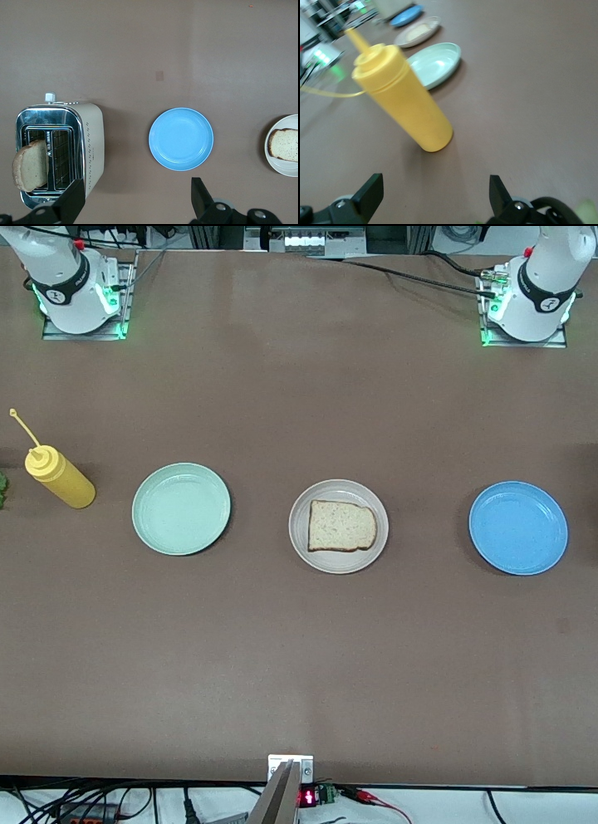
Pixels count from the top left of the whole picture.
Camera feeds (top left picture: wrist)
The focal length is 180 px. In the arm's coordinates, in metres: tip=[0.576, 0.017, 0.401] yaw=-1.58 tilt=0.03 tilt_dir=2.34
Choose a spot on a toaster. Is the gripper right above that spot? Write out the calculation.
Toaster: at (61, 152)
Spot straight below the gripper: (150, 119)
Gap right in the image ≈ -0.208 m
Gap up in the image ≈ -0.051 m
Image right, in the arm's axes = (cos(yaw), sin(yaw)) = (cos(-1.58), sin(-1.58)) = (-0.009, -1.000)
Image up, in the arm's axes = (-sin(yaw), cos(yaw)) = (1.000, -0.009)
Move = gap right * image right + gap up * image up = -0.208 * (-0.009, -1.000) + (-0.051) * (1.000, -0.009) = (-0.049, 0.208) m
New position = tip + move = (0.576, 0.017) + (-0.049, 0.208) = (0.527, 0.225) m
Length of the move = sqrt((-0.049)^2 + 0.208^2) = 0.214 m
Lined up (within 0.02 m)? 0.214 >= 0.02, so no
